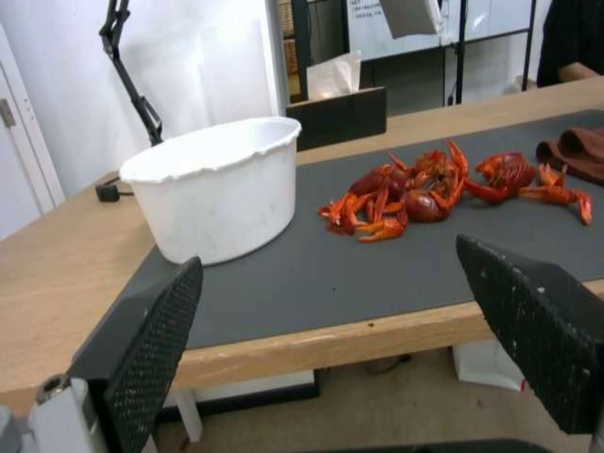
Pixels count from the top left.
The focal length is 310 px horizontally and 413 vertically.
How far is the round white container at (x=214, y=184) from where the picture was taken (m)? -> 0.324 m
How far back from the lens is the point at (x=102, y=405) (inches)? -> 2.5 in
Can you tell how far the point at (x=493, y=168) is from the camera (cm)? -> 39.9 cm
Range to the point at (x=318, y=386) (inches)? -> 43.1 in
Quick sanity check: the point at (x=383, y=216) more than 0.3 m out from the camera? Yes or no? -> Yes
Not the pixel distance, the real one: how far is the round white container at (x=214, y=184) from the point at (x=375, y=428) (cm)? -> 89.2 cm
